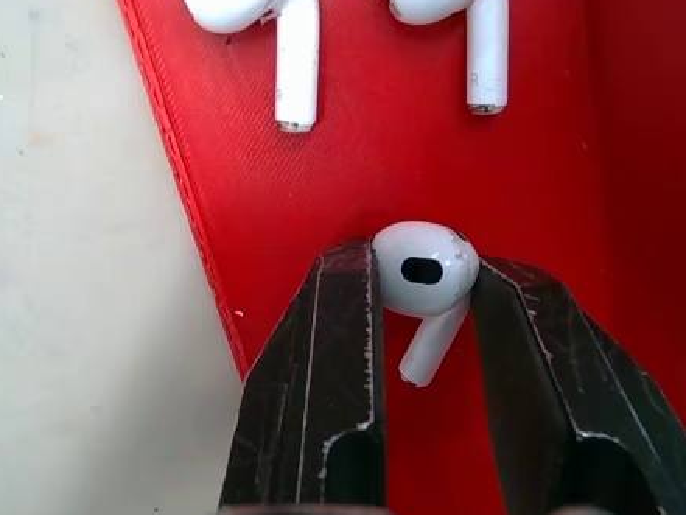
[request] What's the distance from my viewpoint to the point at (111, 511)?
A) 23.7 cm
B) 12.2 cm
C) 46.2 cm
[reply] B
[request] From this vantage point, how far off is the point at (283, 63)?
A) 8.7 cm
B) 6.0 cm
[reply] A
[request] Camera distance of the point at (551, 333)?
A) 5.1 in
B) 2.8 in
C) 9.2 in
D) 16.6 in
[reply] B
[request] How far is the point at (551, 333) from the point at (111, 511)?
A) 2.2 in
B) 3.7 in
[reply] B
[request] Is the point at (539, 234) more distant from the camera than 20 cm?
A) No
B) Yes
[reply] A
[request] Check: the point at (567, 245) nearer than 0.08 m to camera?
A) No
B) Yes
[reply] A
